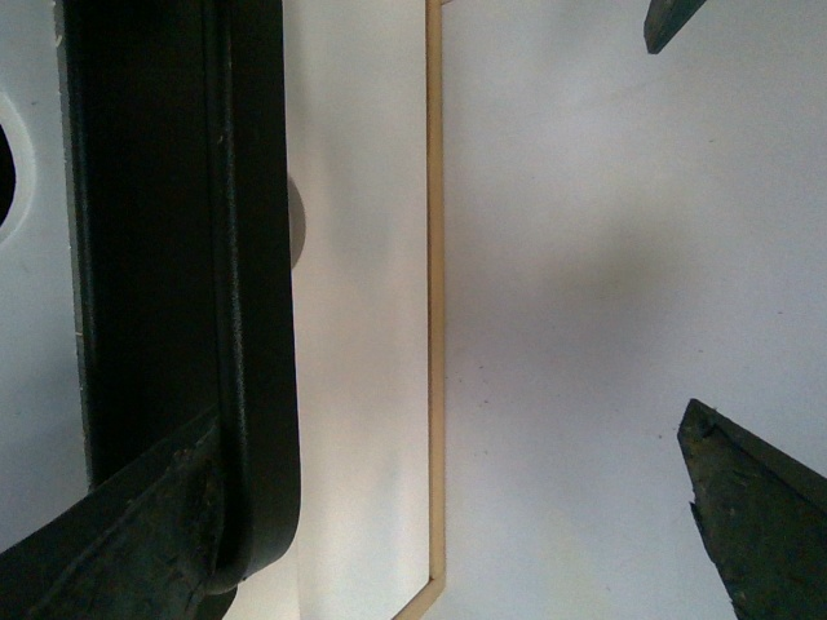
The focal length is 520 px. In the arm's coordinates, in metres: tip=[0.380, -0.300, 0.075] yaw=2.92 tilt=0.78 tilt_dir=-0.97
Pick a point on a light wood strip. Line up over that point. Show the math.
Light wood strip: at (434, 324)
Where the gripper would land: (621, 362)
Gap right in the image ≈ -0.080 m
Gap up in the image ≈ 0.012 m
Image right, in the arm's axes = (cos(yaw), sin(yaw)) = (cos(2.92), sin(2.92)) = (-0.976, 0.220)
Image up, in the arm's axes = (-sin(yaw), cos(yaw)) = (-0.220, -0.976)
Move = gap right × image right + gap up × image up = -0.080 × (-0.976, 0.220) + 0.012 × (-0.220, -0.976) = (0.075, -0.029) m
Target = tip + move = (0.380, -0.300) + (0.075, -0.029) = (0.455, -0.329) m
Length of the move = √(0.075² + (-0.029)²) = 0.080 m
Lined up to begin with (within 0.02 m)? 0.080 ≥ 0.02, so no
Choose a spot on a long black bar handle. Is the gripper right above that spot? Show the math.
Long black bar handle: at (238, 260)
Where the gripper would land: (621, 362)
Gap right in the image ≈ -0.019 m
Gap up in the image ≈ 0.026 m
Image right, in the arm's axes = (cos(yaw), sin(yaw)) = (cos(2.92), sin(2.92)) = (-0.976, 0.220)
Image up, in the arm's axes = (-sin(yaw), cos(yaw)) = (-0.220, -0.976)
Move = gap right × image right + gap up × image up = -0.019 × (-0.976, 0.220) + 0.026 × (-0.220, -0.976) = (0.013, -0.030) m
Target = tip + move = (0.380, -0.300) + (0.013, -0.030) = (0.393, -0.330) m
Length of the move = √(0.013² + (-0.030)²) = 0.033 m
Lined up (within 0.02 m)? 0.033 ≥ 0.02, so no
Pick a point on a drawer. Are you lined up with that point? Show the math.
Drawer: at (362, 324)
Where the gripper would land: (621, 362)
Gap right in the image ≈ -0.076 m
Gap up in the image ≈ 0.013 m
Image right, in the arm's axes = (cos(yaw), sin(yaw)) = (cos(2.92), sin(2.92)) = (-0.976, 0.220)
Image up, in the arm's axes = (-sin(yaw), cos(yaw)) = (-0.220, -0.976)
Move = gap right × image right + gap up × image up = -0.076 × (-0.976, 0.220) + 0.013 × (-0.220, -0.976) = (0.071, -0.029) m
Target = tip + move = (0.380, -0.300) + (0.071, -0.029) = (0.451, -0.329) m
Length of the move = √(0.071² + (-0.029)²) = 0.077 m
Lined up (within 0.02 m)? 0.077 ≥ 0.02, so no
